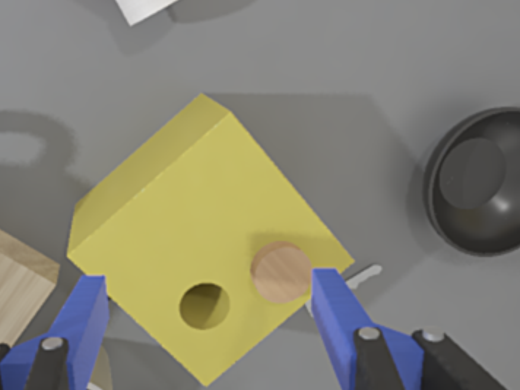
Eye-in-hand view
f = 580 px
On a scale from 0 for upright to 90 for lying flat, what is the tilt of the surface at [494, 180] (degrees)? 89
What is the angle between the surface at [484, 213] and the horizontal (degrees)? 30
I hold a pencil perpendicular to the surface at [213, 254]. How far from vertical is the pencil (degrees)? 0
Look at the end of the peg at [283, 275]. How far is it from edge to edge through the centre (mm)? 25
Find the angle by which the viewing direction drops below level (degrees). 68
